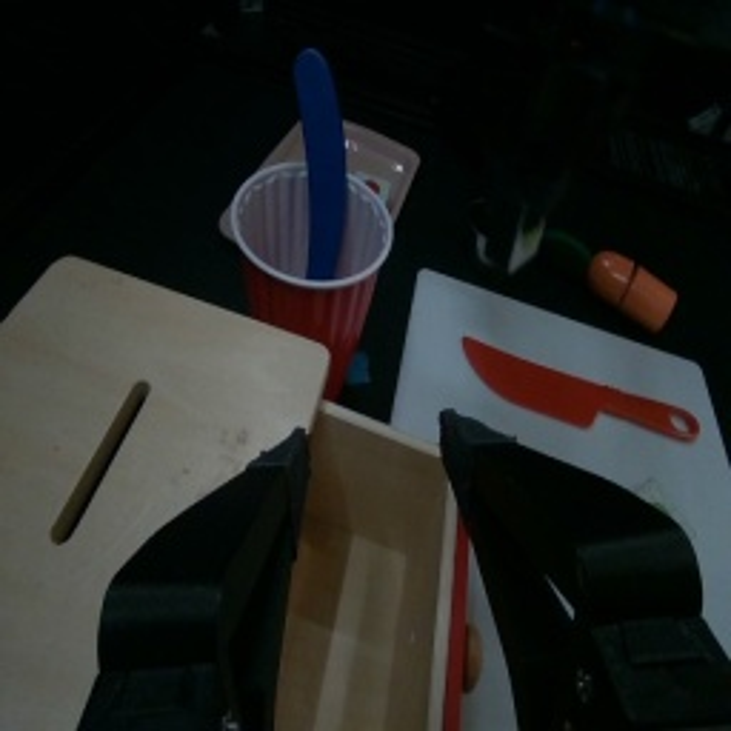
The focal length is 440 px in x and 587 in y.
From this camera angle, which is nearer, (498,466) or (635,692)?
(635,692)

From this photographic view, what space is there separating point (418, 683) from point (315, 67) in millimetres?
235

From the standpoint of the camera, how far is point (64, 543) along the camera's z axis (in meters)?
0.143

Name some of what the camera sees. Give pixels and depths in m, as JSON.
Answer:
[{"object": "blue knife", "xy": [324, 144], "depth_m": 0.256}, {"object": "orange toy", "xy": [635, 281], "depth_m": 0.366}, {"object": "wooden box", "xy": [172, 429], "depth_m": 0.167}]

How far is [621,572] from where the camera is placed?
7.1 cm

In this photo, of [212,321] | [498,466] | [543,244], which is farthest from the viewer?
[543,244]

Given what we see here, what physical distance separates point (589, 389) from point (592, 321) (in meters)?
0.066

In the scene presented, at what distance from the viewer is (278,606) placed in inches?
4.30

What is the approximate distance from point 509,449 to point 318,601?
5.94 inches

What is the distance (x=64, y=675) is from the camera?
0.414ft

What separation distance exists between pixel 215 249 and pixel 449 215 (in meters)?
0.220

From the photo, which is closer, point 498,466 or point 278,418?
point 498,466

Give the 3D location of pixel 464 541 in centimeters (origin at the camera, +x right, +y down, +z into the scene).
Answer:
(3.8, 5.1, 17.4)

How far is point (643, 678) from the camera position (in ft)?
0.214

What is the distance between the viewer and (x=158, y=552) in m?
0.079

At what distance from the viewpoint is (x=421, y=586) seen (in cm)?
19.3

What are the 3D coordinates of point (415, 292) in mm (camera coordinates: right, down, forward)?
(40, -47, 364)

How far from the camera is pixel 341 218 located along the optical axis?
0.267m
